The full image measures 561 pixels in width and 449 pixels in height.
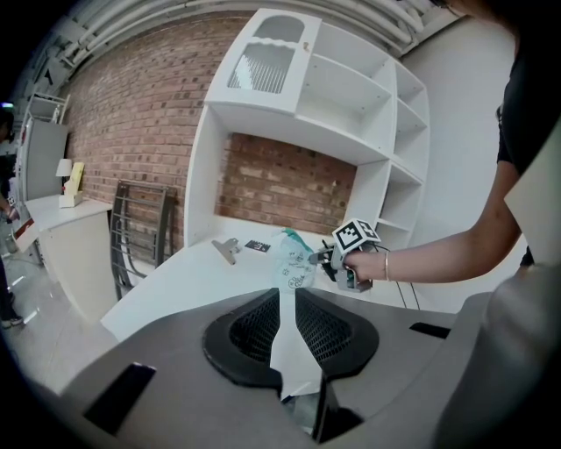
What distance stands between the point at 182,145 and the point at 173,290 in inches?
30.31

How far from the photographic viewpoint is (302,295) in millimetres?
95

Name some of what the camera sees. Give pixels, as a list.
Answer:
- pouch (294, 264)

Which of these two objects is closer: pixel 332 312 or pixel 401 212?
pixel 332 312

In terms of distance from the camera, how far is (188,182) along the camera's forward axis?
376 millimetres

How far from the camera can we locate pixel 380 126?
0.447 m

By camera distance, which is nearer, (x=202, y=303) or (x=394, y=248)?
(x=202, y=303)

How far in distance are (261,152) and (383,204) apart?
80.6 cm

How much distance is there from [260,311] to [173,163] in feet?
3.005

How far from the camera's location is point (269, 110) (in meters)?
0.345

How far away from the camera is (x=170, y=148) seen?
578 mm

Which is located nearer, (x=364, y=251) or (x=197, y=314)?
(x=197, y=314)

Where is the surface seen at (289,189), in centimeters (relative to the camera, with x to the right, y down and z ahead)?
(3.0, -18.6, 72.8)

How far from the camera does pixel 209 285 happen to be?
0.994 ft

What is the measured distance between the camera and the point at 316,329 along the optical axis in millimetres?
73

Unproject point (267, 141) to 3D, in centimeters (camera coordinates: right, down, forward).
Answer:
(-8.9, -43.8, 64.5)

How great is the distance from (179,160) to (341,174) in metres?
0.962

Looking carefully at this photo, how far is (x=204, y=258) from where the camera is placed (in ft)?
1.326
